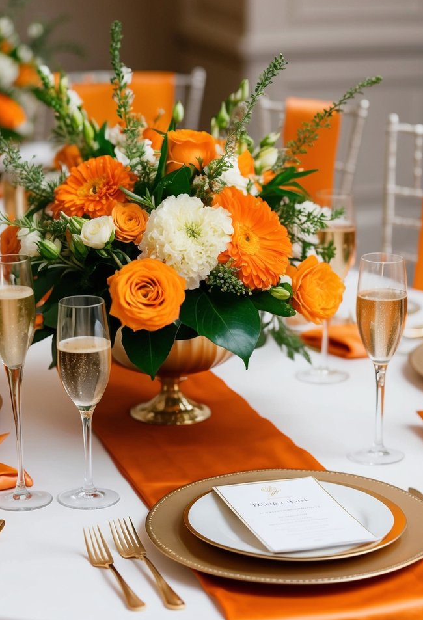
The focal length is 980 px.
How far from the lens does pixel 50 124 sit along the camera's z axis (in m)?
5.04

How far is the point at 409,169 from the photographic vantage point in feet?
17.1

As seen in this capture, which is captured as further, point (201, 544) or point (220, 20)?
point (220, 20)

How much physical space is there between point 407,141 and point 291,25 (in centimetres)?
86

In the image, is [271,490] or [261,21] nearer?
[271,490]

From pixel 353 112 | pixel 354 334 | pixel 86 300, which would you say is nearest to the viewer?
pixel 86 300

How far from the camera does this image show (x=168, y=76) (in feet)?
11.3

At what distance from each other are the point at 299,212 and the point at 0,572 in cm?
68

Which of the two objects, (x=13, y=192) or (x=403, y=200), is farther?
(x=403, y=200)

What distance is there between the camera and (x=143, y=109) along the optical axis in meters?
3.40

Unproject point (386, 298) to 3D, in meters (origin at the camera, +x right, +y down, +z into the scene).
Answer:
(0.22, -0.01, 1.24)

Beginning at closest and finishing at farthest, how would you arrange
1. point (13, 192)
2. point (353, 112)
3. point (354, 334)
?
1. point (354, 334)
2. point (13, 192)
3. point (353, 112)

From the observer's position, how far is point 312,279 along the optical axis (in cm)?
129

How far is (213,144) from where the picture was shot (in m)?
1.33

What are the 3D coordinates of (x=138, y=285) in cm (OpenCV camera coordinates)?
(-9, -3, 115)

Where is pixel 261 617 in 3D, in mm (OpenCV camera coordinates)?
(46, 287, 905)

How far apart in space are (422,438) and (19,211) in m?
1.15

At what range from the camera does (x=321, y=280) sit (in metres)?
1.30

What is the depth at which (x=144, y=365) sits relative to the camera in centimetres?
122

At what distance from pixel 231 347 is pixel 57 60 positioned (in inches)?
180

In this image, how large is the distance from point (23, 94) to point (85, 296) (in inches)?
95.2

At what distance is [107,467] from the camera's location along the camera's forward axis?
1276 mm

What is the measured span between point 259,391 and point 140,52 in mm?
4419
